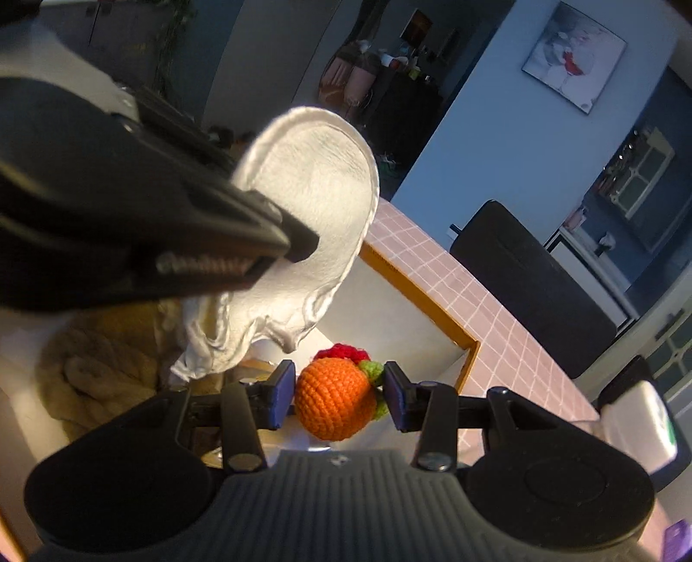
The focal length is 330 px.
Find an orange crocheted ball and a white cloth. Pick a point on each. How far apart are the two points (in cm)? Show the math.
Orange crocheted ball: at (335, 397), depth ≈ 12.4 cm
White cloth: at (311, 162), depth ≈ 13.1 cm
Difference across the image ≈ 9.8 cm
Depth difference = 13.1 - 12.4 = 0.7 cm
Total distance = √(difference across the image² + depth difference²) = √(9.8² + 0.7²) = 9.8 cm
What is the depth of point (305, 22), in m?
1.655
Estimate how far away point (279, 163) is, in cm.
11.6
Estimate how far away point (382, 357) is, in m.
0.290
